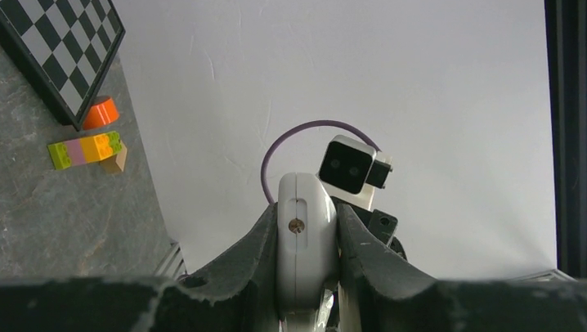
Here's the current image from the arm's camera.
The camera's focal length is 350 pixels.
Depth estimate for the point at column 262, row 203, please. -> Roughly 82 cm.
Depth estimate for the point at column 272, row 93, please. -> Roughly 77 cm.
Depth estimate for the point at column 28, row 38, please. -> Roughly 41 cm.
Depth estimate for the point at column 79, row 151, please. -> Roughly 46 cm.
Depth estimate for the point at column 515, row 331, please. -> Roughly 3 cm.
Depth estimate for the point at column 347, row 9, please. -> Roughly 74 cm.
